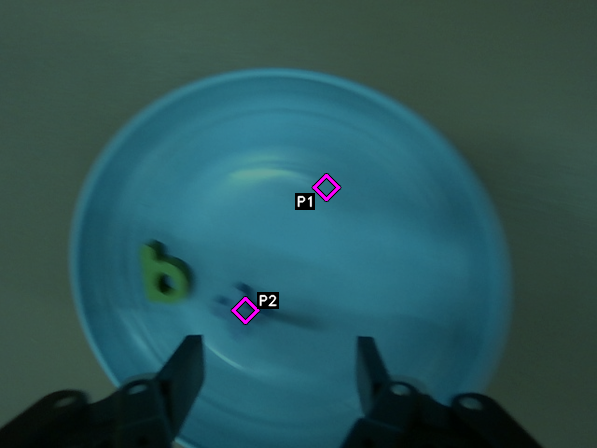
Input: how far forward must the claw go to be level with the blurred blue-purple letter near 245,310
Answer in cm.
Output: 2.8 centimetres
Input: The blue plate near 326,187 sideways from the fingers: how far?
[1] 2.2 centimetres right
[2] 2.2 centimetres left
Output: [1]
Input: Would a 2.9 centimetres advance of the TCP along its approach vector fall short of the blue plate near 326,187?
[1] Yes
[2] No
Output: [2]
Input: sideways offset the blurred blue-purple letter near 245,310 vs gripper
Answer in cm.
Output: 1.9 centimetres left
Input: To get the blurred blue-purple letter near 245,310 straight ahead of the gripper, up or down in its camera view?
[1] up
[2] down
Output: [1]
